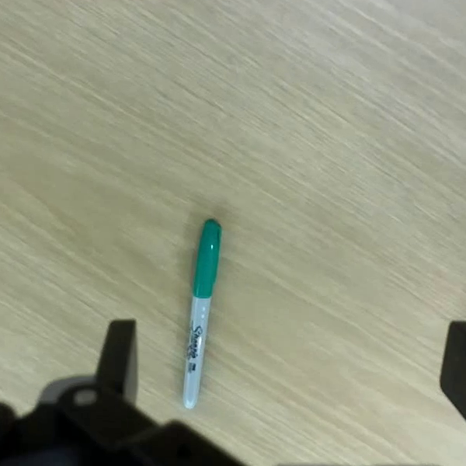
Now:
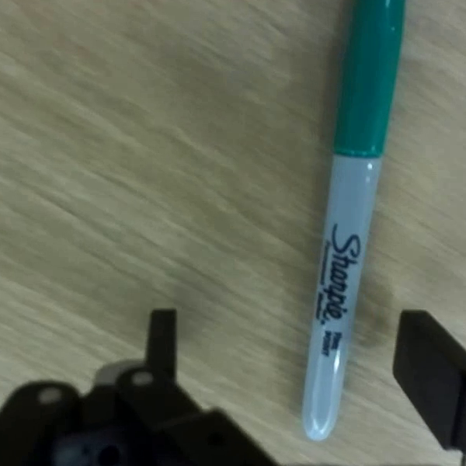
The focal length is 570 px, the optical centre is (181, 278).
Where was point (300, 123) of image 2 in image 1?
[181, 278]
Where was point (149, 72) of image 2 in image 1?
[121, 256]
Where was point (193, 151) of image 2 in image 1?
[138, 285]
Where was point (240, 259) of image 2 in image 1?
[157, 329]
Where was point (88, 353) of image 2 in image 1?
[92, 362]
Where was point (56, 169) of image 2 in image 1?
[83, 289]
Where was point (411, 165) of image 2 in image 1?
[227, 297]
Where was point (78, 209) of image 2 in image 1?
[91, 304]
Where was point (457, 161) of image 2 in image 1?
[246, 297]
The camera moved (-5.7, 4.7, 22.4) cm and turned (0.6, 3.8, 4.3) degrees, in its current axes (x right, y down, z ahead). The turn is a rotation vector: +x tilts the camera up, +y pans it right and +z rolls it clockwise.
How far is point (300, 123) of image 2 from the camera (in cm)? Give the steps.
In image 1: (181, 278)
Lens distortion: small
Without the rotation = (181, 278) rotated by (-0.6, -3.8, -4.3) degrees = (143, 285)
Disparity in y = 285 - 123 = 162 px
Pixels from centre = 285 - 278 = 7 px
Depth = (focal length * move down - pixels from centre * move ahead) / disparity = (570 * 4.7 - 7 * 22.4) / 162 = (2679 - 156.8) / 162 = 2522.2 / 162 = 15.6 cm
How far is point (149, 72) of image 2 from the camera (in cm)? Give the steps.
In image 1: (121, 256)
Lens distortion: small
Without the rotation = (121, 256) rotated by (-0.6, -3.8, -4.3) degrees = (81, 268)
Disparity in y = 268 - 72 = 196 px
Pixels from centre = 268 - 278 = -10 px
Depth = (focal length * move down - pixels from centre * move ahead) / disparity = (570 * 4.7 - (-10) * 22.4) / 196 = (2679 - (-224)) / 196 = 2903 / 196 = 14.8 cm
